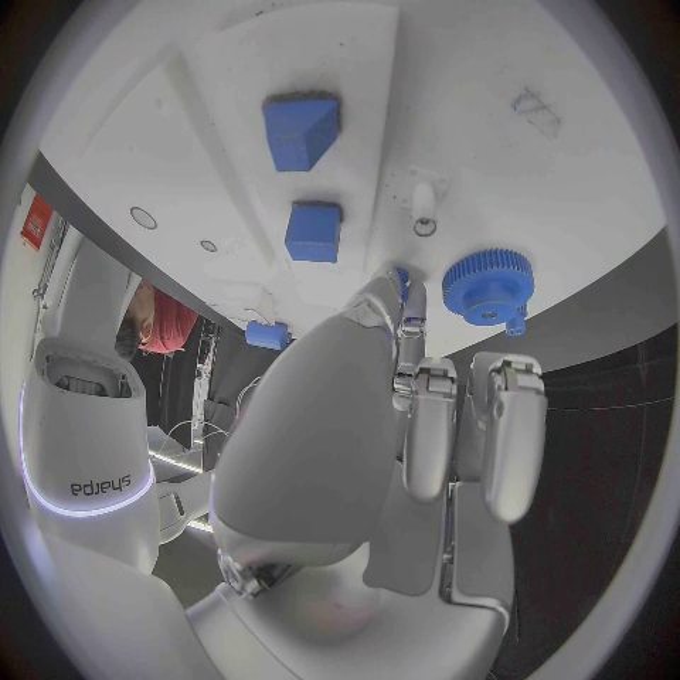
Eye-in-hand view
What depth does the camera see the spot at pixel (444, 268) at? Round it.
~0.10 m
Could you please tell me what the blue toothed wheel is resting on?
The white tabletop
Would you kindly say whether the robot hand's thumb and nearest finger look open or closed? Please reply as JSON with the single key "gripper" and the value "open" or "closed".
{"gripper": "closed"}
Give an estimate of the distance between the spot at pixel (444, 268) and the blue gear near (488, 284). Round it.
~0.03 m
the depth at the spot at pixel (496, 305)? Round it.
~0.09 m
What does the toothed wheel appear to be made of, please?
Blue plastic, it seems
Of the blue gear near (488, 284) and the spot at pixel (275, 278), which one is farther from the camera?
the spot at pixel (275, 278)
